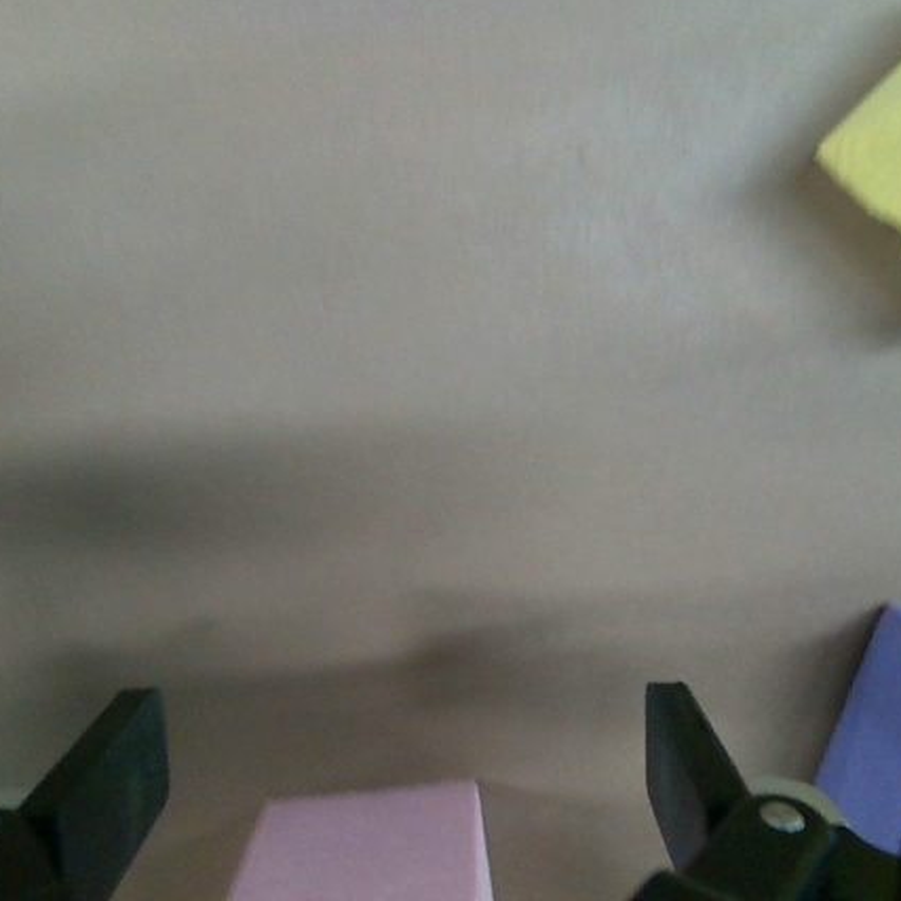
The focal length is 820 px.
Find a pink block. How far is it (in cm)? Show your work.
Position in the image: (399, 842)
Edges: (252, 840), (484, 840)
Apparent span = 484 - 252 = 232 px
Real span: about 5.9 cm
Depth = focal length * real span / apparent span = 820 * 5.9 / 232 = 20.9 cm
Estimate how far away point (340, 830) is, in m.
0.21
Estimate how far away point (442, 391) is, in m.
0.21
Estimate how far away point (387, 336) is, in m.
0.21
